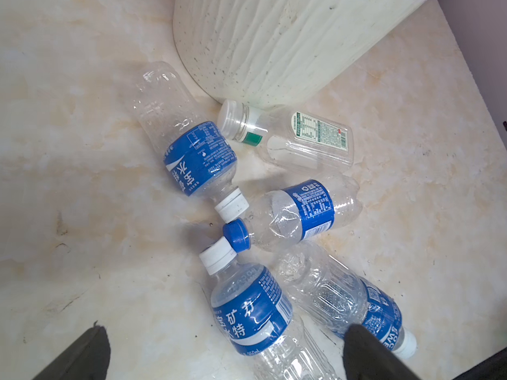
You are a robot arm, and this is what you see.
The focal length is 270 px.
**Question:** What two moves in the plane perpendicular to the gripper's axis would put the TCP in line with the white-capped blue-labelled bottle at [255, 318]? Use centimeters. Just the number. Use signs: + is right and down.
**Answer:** [2.8, 10.3]

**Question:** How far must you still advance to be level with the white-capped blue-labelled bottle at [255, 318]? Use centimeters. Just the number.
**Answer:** 9.4

